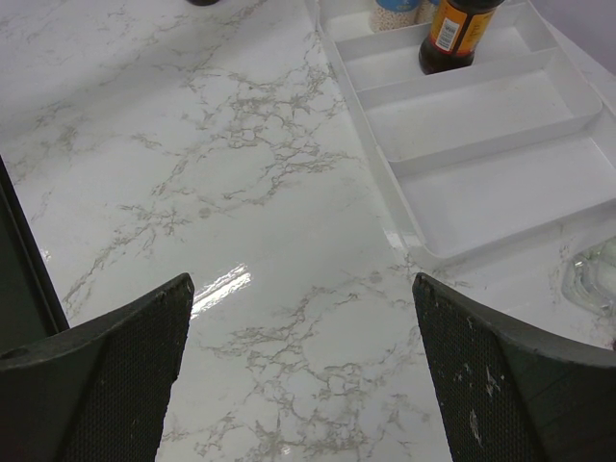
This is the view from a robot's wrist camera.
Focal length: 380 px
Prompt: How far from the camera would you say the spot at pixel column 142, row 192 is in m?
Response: approximately 0.419 m

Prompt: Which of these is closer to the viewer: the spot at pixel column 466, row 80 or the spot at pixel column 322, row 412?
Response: the spot at pixel column 322, row 412

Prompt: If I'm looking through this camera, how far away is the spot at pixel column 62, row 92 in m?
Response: approximately 0.471 m

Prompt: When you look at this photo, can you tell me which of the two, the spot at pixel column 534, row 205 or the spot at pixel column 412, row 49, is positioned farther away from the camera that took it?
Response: the spot at pixel column 412, row 49

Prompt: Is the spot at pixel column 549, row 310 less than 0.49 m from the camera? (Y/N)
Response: Y

